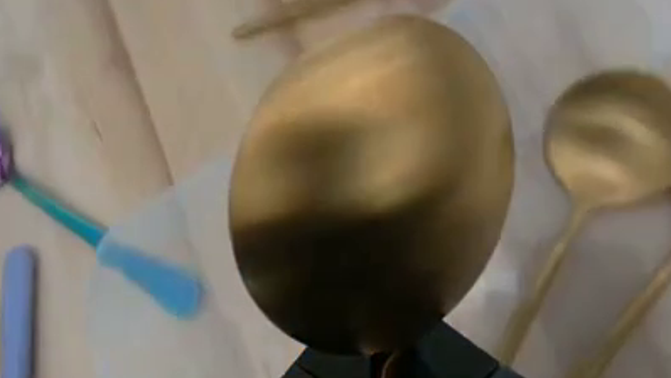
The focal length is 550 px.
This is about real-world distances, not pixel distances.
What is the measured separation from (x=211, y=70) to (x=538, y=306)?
164 millimetres

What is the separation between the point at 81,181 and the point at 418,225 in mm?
239

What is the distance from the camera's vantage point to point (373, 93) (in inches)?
2.62

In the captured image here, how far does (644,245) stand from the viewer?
16.3cm

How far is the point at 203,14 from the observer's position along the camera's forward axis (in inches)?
9.80

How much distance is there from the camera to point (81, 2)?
28.3 centimetres

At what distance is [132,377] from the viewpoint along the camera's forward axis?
9.27 inches

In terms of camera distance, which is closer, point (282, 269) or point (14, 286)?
point (282, 269)

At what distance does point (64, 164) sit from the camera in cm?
27.2

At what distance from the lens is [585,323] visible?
16.7 centimetres

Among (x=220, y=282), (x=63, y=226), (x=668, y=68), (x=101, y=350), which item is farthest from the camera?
(x=63, y=226)

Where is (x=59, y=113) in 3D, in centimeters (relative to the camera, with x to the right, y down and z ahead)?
(-13.9, -3.8, 27.8)

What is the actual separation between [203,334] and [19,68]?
7.26 inches

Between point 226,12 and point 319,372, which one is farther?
point 226,12

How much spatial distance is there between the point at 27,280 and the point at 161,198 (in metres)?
0.09

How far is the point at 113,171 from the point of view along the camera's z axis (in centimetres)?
25.8

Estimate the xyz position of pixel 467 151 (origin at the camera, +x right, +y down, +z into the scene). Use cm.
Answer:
(1.6, -0.5, 6.8)

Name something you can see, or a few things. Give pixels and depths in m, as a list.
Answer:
- gold spoon [373, 183]: 0.065 m
